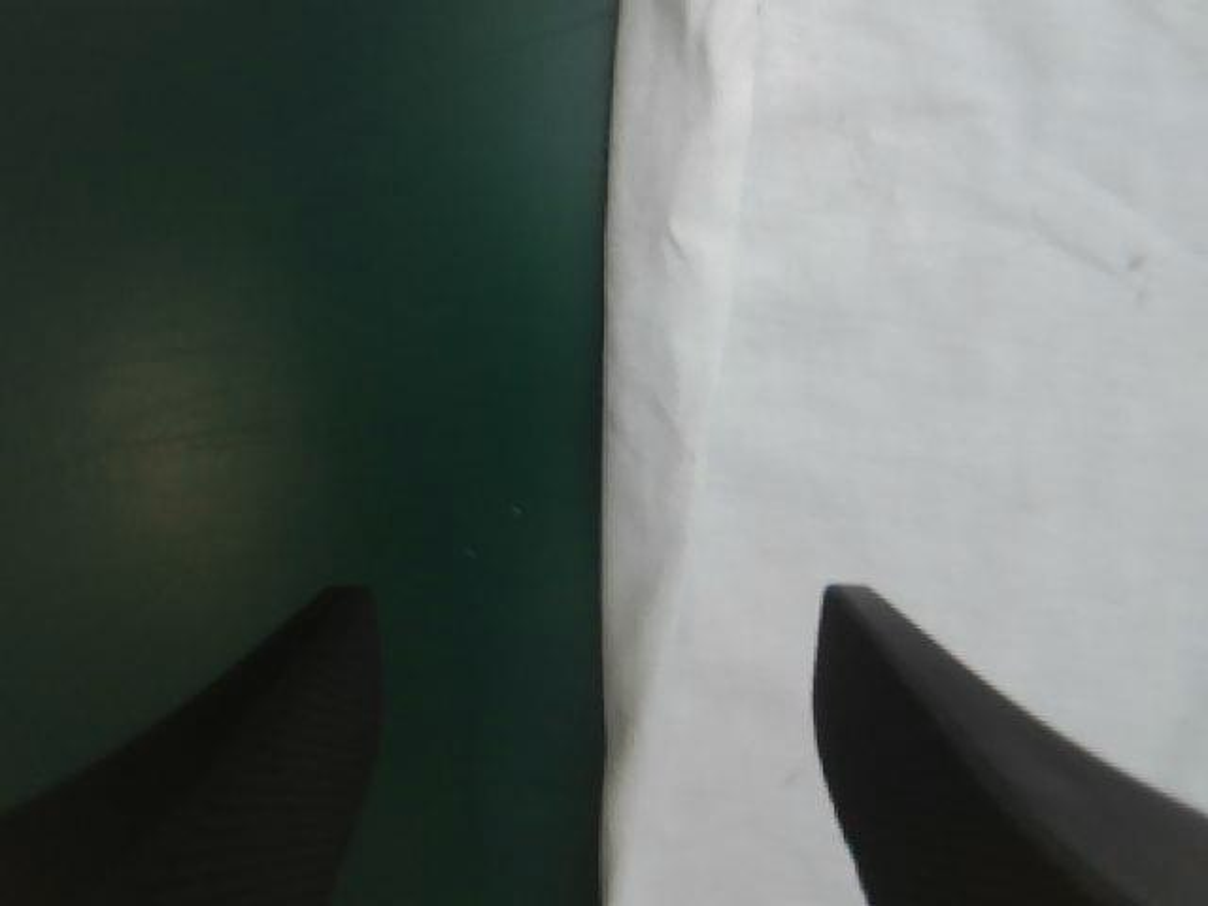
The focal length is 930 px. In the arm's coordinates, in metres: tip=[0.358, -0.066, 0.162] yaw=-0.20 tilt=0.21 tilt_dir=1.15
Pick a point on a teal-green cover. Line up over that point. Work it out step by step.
Teal-green cover: at (170, 435)
Going straight down, the gripper lands at: (585, 490)
Offset right in the picture ≈ -0.085 m
Offset up in the picture ≈ 0.016 m
Picture right, in the arm's axes = (cos(yaw), sin(yaw)) = (cos(-0.20), sin(-0.20)) = (0.980, -0.199)
Picture up, in the arm's axes = (-sin(yaw), cos(yaw)) = (0.199, 0.980)
Move = offset right × picture right + offset up × picture up = -0.085 × (0.980, -0.199) + 0.016 × (0.199, 0.980) = (-0.080, 0.033) m
New position = tip + move = (0.358, -0.066) + (-0.080, 0.033) = (0.278, -0.033) m
Length of the move = √((-0.080)² + 0.033²) = 0.087 m
Lined up before the move (within 0.02 m)? 0.087 ≥ 0.02, so no
